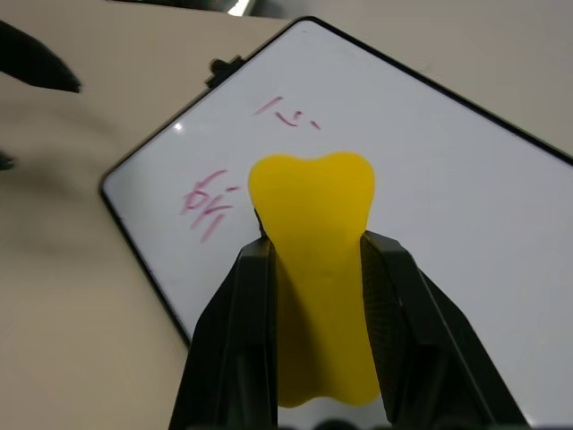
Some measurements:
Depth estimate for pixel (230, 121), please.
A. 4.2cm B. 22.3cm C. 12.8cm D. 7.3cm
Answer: B
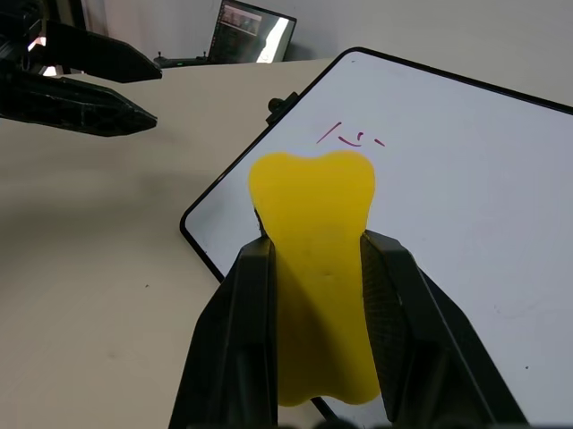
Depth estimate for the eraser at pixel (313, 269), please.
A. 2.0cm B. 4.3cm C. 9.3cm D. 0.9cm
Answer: C
